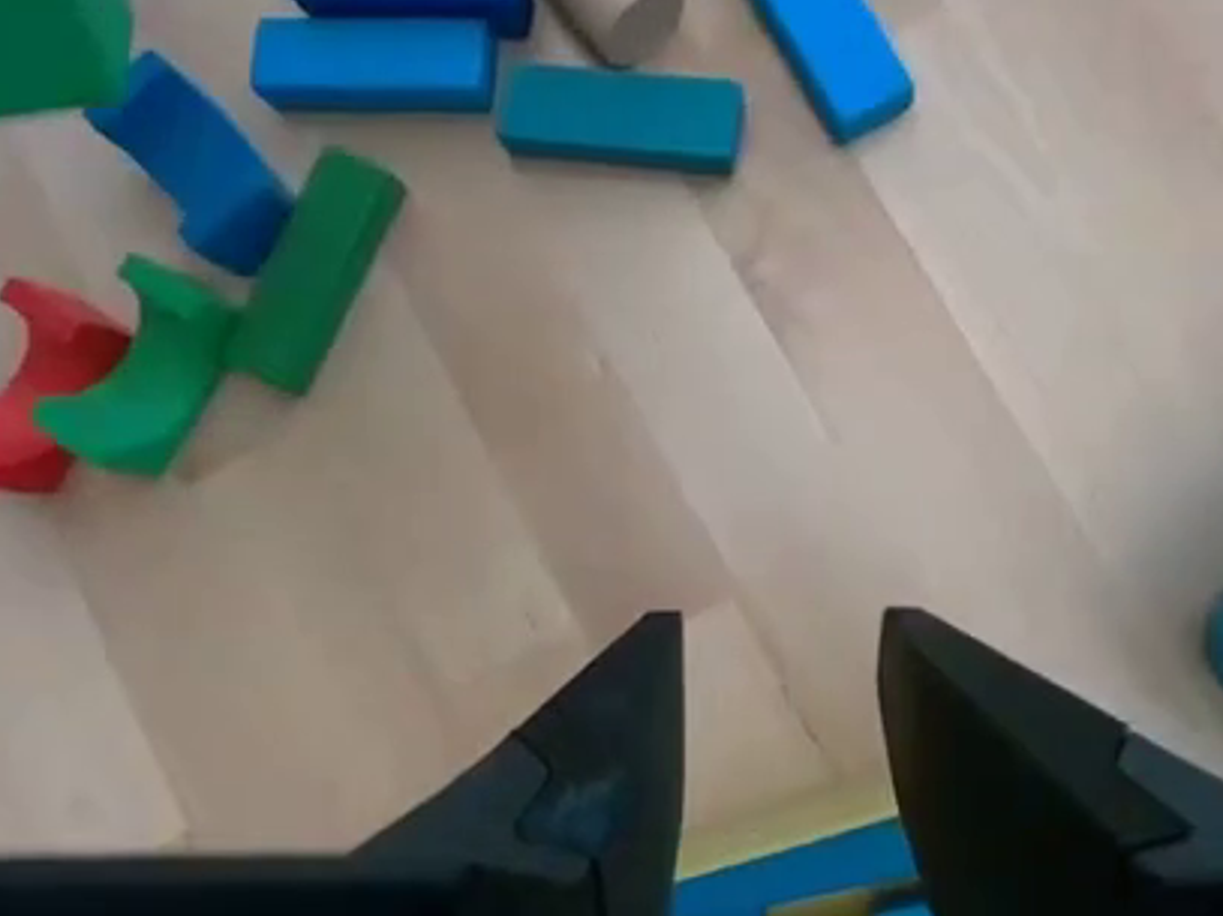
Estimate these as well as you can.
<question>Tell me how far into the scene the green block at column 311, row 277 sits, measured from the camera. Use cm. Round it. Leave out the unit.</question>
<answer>30</answer>
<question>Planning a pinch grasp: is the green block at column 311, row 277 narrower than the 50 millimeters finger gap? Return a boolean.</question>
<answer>true</answer>
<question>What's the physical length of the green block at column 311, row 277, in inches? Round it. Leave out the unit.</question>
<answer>3</answer>
